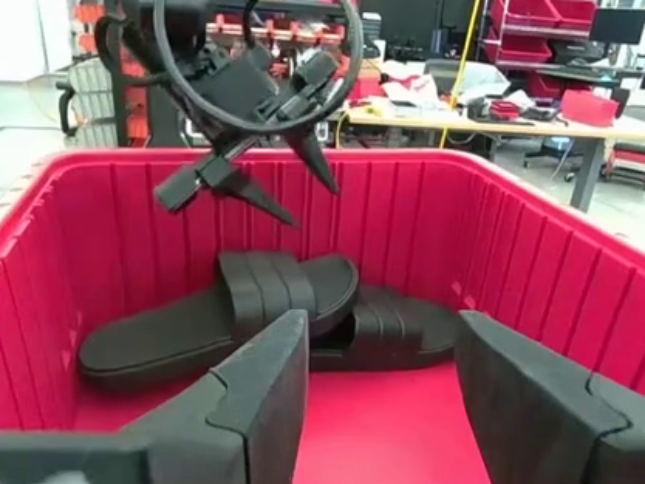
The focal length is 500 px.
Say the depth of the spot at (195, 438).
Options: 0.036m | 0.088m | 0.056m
0.056m

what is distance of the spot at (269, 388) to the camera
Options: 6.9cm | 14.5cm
6.9cm

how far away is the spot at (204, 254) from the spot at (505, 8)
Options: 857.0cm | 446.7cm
446.7cm

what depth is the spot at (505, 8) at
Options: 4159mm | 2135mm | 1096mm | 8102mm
4159mm

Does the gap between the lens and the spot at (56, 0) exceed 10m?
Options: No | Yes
No

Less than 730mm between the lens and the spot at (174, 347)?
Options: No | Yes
Yes

